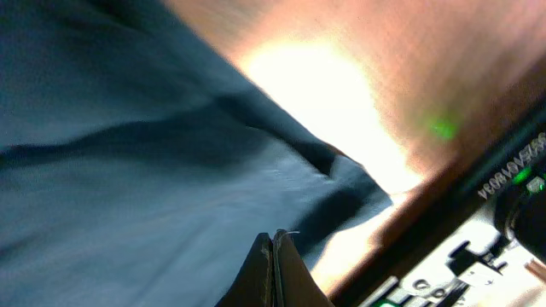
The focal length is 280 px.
<question>Depth to the point at (288, 33), please. Tell me briefly.</question>
<answer>I'd estimate 13.7cm.</answer>
<question>Distance from camera: which is greater, the point at (99, 57) or the point at (455, 255)? Tell me briefly.</question>
<answer>Probably the point at (455, 255).</answer>
<question>Please tell me the depth of the point at (296, 292) as seen from the camera. Tell me briefly.</question>
<answer>About 5.9cm.</answer>
<question>Can you tell me whether the point at (507, 136) or the point at (48, 104) is closer to the camera? Tell me briefly.</question>
<answer>The point at (48, 104) is nearer the lens.</answer>
